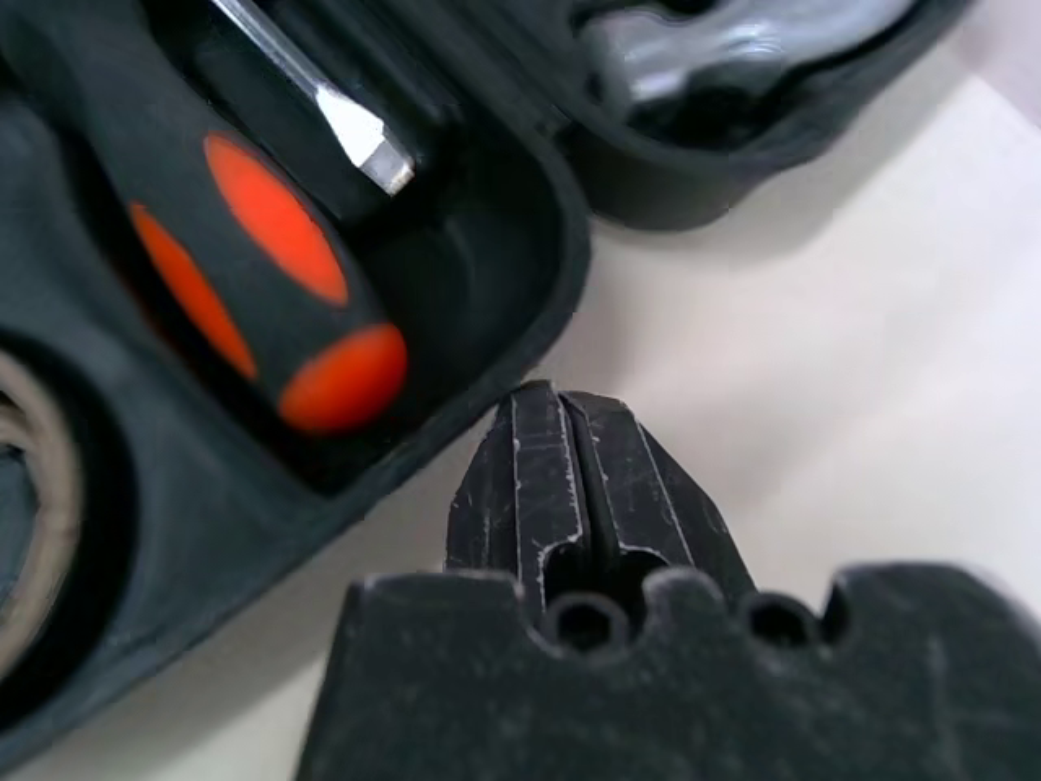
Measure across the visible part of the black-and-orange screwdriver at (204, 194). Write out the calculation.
True size ≈ 2.3 cm
Edges: (143, 242), (260, 152)
Apparent size = √((260 − 143)² + (242 − 152)²) = 148 px
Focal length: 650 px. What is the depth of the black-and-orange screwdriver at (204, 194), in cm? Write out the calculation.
Depth = focal length × true size ÷ apparent size = 650 × 2.3 ÷ 148 = 10.1 cm
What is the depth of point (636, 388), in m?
0.12
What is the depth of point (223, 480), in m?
0.10
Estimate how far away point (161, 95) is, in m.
0.10
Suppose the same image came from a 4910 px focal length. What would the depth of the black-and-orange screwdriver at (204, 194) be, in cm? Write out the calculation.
Depth = focal length × true size ÷ apparent size = 4910 × 2.3 ÷ 148 = 76.3 cm
